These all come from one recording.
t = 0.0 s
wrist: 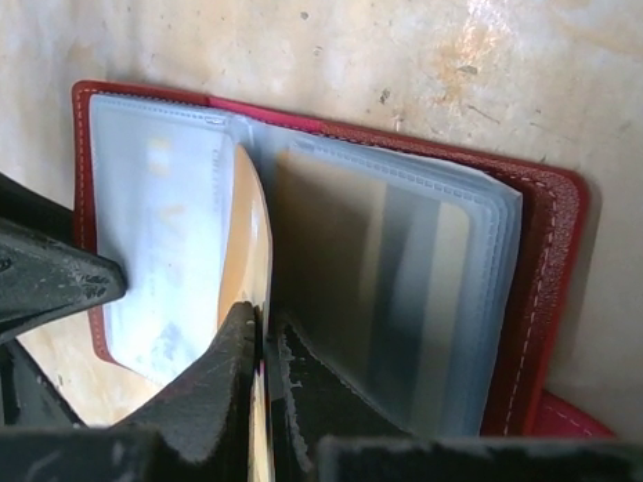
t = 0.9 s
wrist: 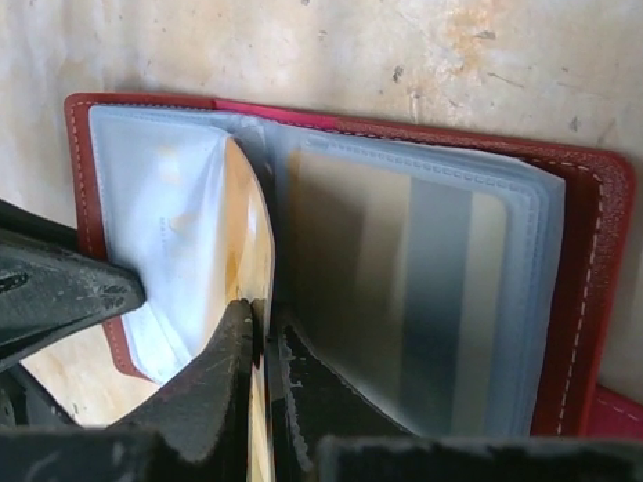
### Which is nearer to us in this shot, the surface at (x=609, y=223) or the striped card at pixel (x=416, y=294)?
the surface at (x=609, y=223)

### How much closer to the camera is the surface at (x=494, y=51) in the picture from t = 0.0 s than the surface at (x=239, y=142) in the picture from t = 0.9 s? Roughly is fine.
4cm

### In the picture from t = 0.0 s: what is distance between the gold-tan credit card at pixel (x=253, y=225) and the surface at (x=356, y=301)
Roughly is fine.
3cm

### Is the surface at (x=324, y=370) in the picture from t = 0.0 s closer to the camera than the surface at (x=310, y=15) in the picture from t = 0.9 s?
yes

